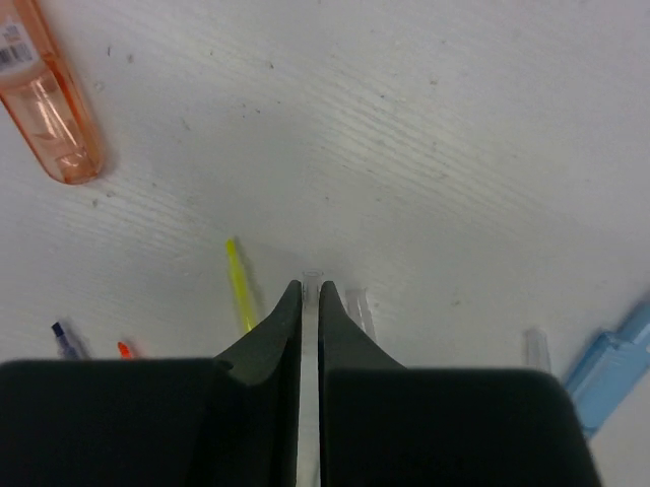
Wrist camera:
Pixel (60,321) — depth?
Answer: 17.1 centimeters.
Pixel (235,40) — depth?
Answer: 15.0 centimeters.
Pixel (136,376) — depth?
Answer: 3.4 centimeters.
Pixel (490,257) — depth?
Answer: 17.8 centimeters.
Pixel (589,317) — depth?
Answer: 18.9 centimeters.
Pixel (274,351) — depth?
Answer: 8.7 centimeters.
